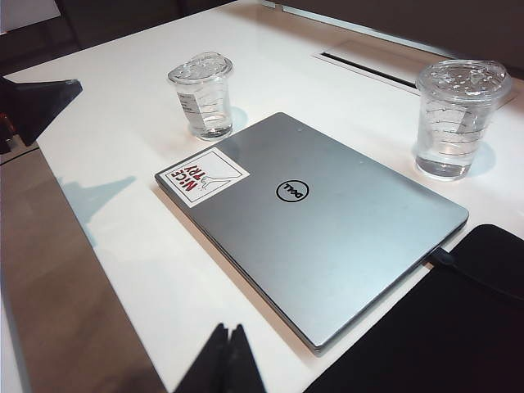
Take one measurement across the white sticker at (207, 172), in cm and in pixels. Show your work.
True size: about 9.2 cm
Endpoints: (174, 191), (232, 159)
Apparent size = sqrt((232 - 174)^2 + (191 - 159)^2) = 66 px
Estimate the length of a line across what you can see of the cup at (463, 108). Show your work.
True size: about 13.9 cm
Endpoints: (463, 60), (463, 176)
Apparent size = 176 - 60 = 116 px
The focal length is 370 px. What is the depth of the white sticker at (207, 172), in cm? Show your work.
Depth = focal length * true size / apparent size = 370 * 9.2 / 66 = 51.6 cm
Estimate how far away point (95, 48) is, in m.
0.982
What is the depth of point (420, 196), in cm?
43.2
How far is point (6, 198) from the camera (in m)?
1.695
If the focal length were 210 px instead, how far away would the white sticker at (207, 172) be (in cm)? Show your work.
Depth = focal length * true size / apparent size = 210 * 9.2 / 66 = 29.3 cm
